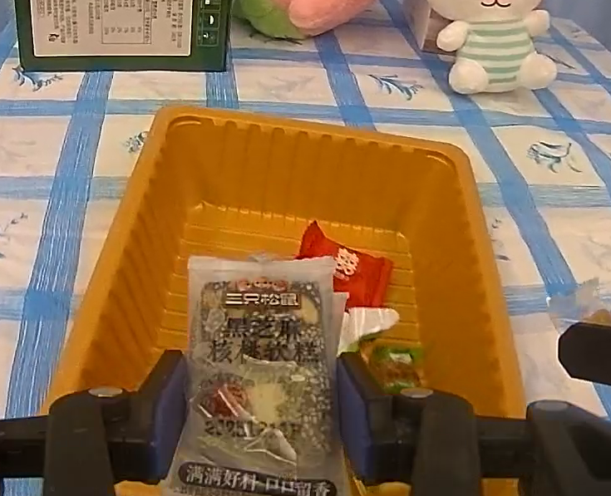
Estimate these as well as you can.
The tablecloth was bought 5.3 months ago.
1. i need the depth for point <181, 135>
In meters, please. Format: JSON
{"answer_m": 0.406}
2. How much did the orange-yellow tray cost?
I can't tell its price from the photo.
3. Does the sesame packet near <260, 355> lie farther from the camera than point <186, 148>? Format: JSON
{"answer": false}
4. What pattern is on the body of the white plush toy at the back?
It has green and white horizontal stripes.
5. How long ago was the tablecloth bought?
5.3 months ago
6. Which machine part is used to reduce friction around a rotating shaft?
A bearing
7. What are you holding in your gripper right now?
A clear snack packet with Chinese writing
